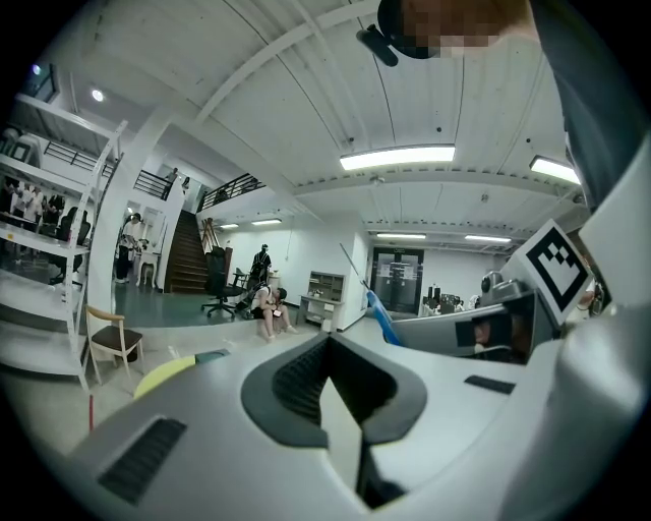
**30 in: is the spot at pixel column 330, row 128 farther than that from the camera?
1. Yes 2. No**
1

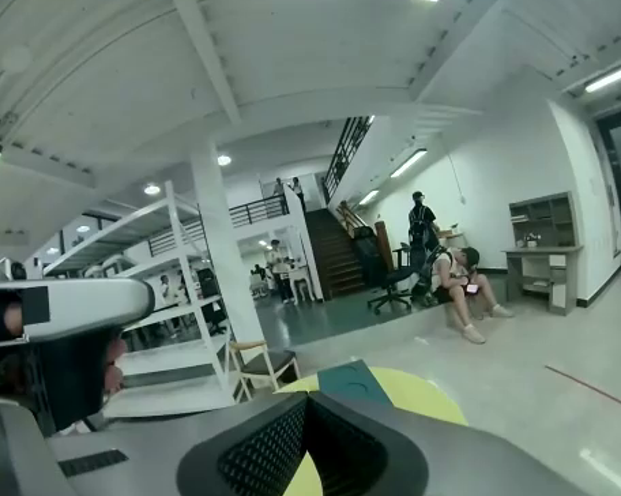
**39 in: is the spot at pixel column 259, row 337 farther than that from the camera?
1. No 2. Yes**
2

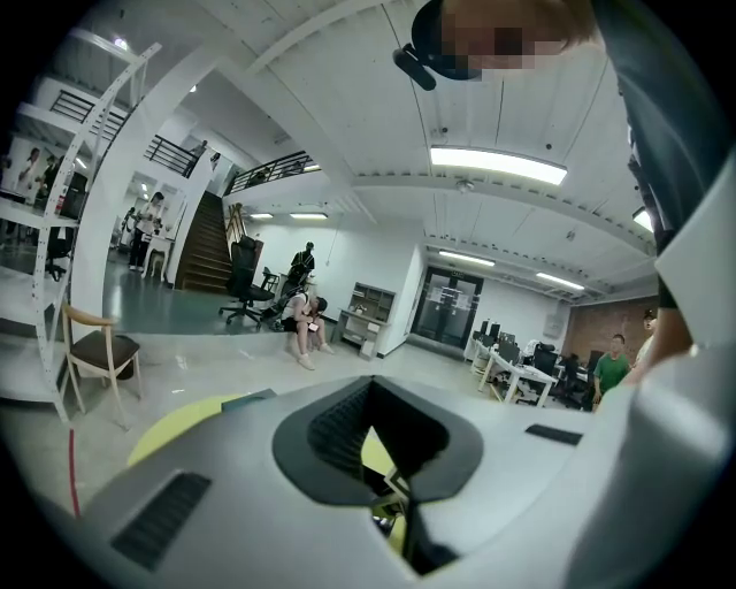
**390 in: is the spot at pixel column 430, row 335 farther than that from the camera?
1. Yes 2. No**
2

